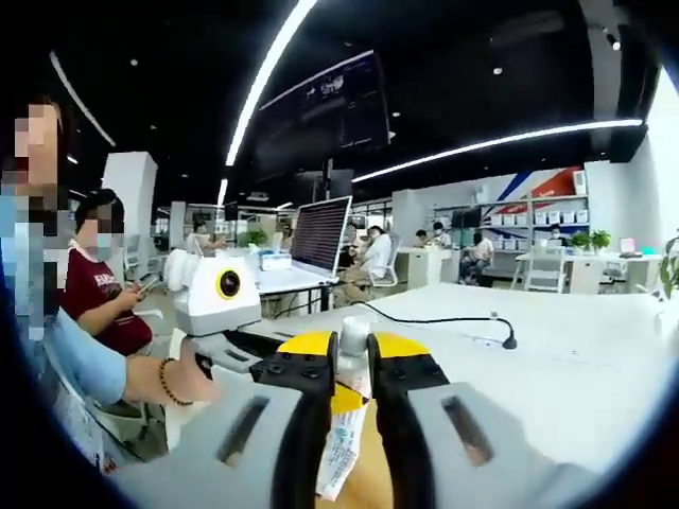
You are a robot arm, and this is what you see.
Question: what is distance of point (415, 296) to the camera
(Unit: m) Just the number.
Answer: 0.880

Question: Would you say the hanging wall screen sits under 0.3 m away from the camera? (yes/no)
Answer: no

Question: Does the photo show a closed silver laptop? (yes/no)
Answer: no

